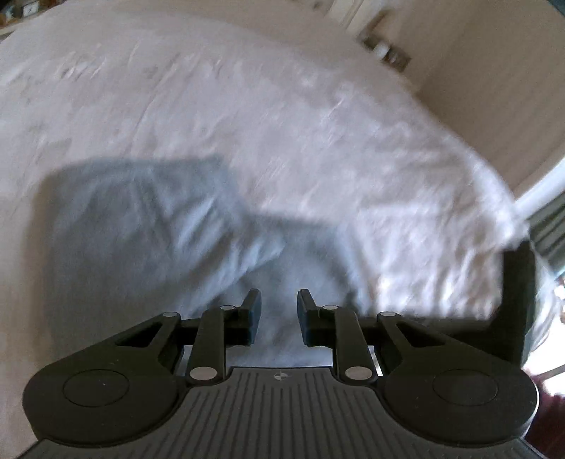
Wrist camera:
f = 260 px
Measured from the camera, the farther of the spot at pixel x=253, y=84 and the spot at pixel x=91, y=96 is the spot at pixel x=253, y=84.
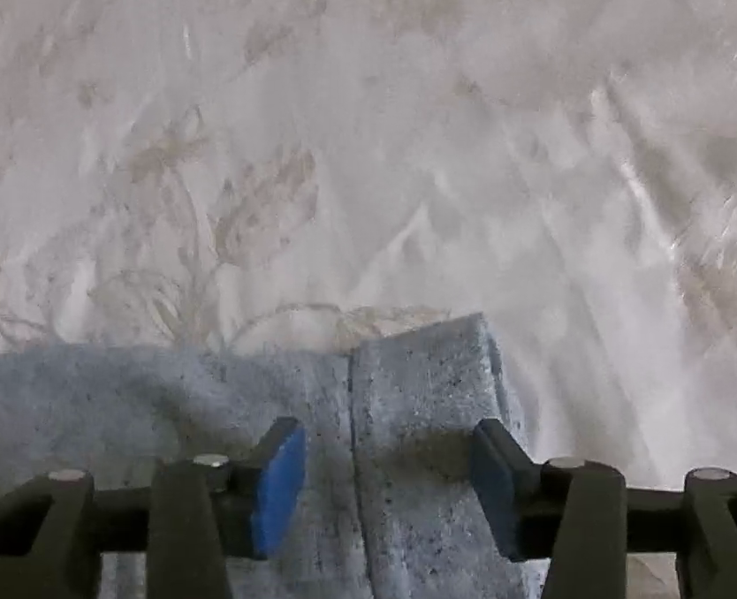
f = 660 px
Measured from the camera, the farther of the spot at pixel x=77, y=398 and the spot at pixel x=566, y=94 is the spot at pixel x=566, y=94.
